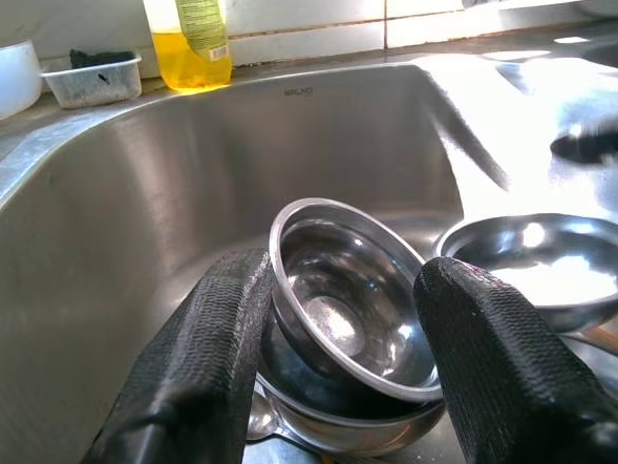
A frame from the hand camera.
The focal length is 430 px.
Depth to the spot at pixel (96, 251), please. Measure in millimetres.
307 mm
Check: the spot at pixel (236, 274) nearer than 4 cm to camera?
no
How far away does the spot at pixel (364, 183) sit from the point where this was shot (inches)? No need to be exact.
19 in
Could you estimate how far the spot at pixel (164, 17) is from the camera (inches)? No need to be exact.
15 in
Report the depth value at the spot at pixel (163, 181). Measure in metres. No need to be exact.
0.39 m
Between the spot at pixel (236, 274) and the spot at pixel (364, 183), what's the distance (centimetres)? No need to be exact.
42 cm
